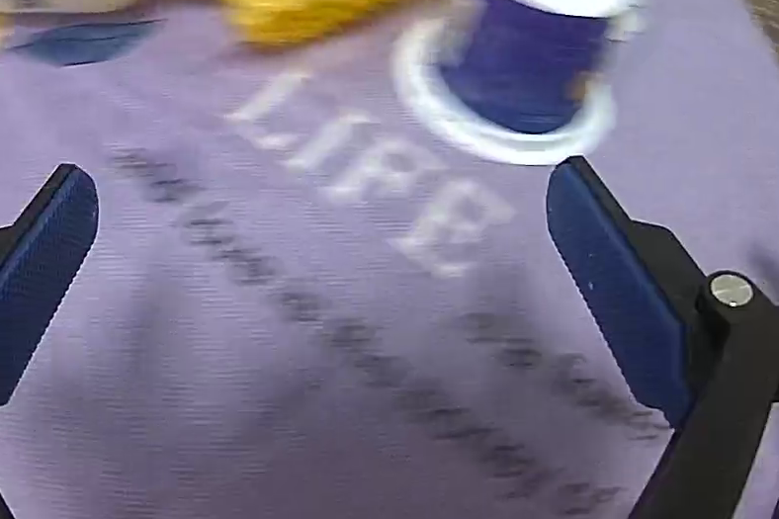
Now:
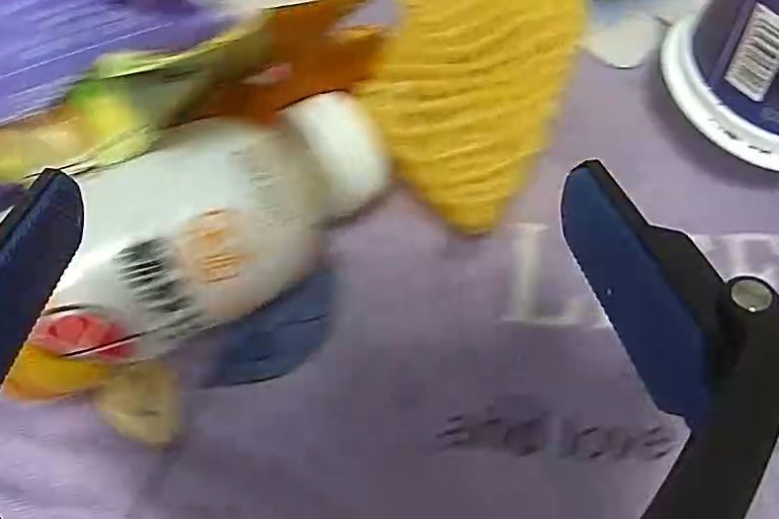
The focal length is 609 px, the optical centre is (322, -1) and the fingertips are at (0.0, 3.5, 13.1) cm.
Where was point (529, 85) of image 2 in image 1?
out of view
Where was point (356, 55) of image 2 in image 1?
out of view
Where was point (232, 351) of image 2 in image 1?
[49, 38]
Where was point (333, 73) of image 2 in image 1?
out of view
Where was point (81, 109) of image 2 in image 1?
out of view
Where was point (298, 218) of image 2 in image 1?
out of view
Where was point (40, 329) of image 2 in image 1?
out of view
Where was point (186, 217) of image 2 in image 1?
out of view
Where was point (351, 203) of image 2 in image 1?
out of view
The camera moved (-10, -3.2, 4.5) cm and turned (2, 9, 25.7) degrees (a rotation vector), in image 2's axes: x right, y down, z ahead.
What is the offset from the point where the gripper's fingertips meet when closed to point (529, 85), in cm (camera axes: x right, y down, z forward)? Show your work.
In image 1: out of view, so can't triangulate
Depth ~ 19.9 cm
Right of the camera ~ 7.1 cm
Down from the camera ~ 2.9 cm
From the fingertips = (right, down, depth) - fingertips = (7.1, 2.9, 19.9) - (0.0, 3.5, 13.1) = (7.1, -0.6, 6.8) cm
Between the fingers? no
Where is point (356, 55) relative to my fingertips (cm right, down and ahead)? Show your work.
In image 1: out of view, so can't triangulate
Depth ~ 19.3 cm
Right of the camera = (x - centre x) * depth / focal length = (356 - 322) * 19.3 / 609 = 1.1 cm
Down from the camera = (y - centre y) * depth / focal length = (55 - (-1)) * 19.3 / 609 = 1.8 cm
From the fingertips = (right, down, depth) - fingertips = (1.1, 1.8, 19.3) - (0.0, 3.5, 13.1) = (1.1, -1.7, 6.2) cm
Between the fingers? no
